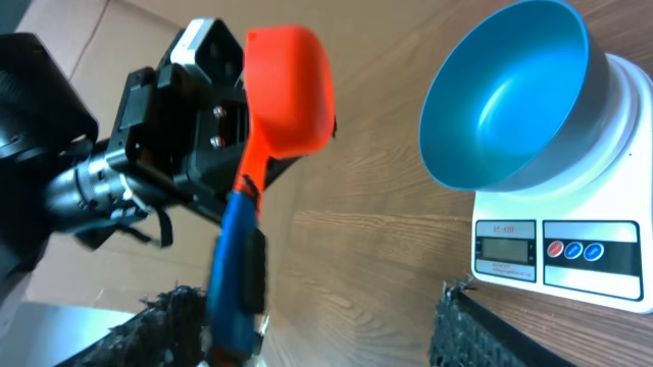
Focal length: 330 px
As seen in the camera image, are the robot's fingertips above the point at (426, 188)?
No.
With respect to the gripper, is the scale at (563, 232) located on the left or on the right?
Looks like right.
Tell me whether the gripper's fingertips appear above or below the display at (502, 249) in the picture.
The gripper's fingertips appear below the display at (502, 249) in the picture.
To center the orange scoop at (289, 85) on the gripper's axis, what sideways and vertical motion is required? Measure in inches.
Move the gripper 0.5 in to the left and 2.0 in up.
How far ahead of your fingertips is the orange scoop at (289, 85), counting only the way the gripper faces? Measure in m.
Around 0.062 m forward.
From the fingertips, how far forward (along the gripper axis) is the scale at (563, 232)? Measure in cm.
Estimated 16.0 cm.
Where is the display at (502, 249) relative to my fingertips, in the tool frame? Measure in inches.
In the end effector's own frame, reaching the display at (502, 249) takes a move of 6.8 in to the right, 4.8 in down and 7.7 in forward.
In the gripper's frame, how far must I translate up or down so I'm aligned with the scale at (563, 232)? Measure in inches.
In the tool frame, the vertical correction needed to align with the scale at (563, 232) is 3.2 in down.
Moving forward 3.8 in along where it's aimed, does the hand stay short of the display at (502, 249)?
yes
